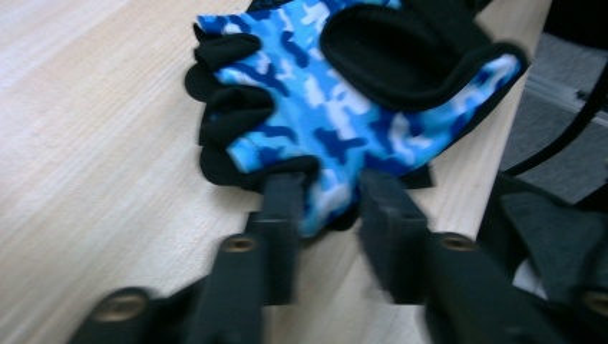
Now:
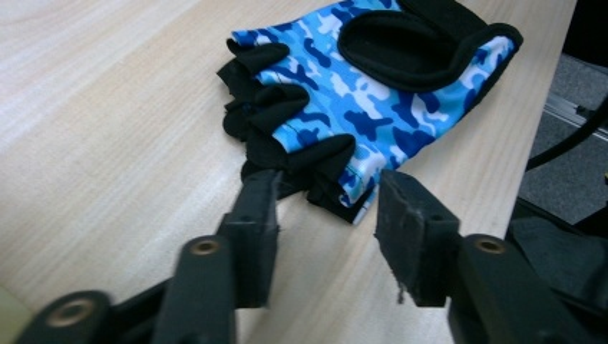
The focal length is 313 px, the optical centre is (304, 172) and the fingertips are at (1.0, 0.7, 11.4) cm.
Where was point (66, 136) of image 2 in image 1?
[24, 108]
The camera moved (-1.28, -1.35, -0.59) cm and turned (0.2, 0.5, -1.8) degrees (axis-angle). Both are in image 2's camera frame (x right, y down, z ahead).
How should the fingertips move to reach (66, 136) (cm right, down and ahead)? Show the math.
Same point in image 1: (24, 108)
Lens distortion: small
Corrected for the turn = (24, 108) rotated by (-0.2, -0.5, 1.8) degrees = (21, 100)
Shift in x = 21 − 66 = -45 px
Pixels from centre = 21 − 304 = -283 px
Depth = (focal length × move right − pixels from centre × move ahead) / shift = (313 × (-1.28) − (-283) × (-0.59)) / (-45) = (-400.64 − 166.97) / (-45) = -567.61 / (-45) = 12.6 cm
Right of the camera = (x − centre x) × depth / focal length = (66 − 304) × 12.6 / 313 = -9.6 cm
Down from the camera = (y − centre y) × depth / focal length = (136 − 172) × 12.6 / 313 = -1.4 cm
Offset = (right, down, depth) − fingertips = (-9.6, -1.4, 12.6) − (1.0, 0.7, 11.4) = (-10.6, -2.1, 1.2) cm
Between the fingers? no
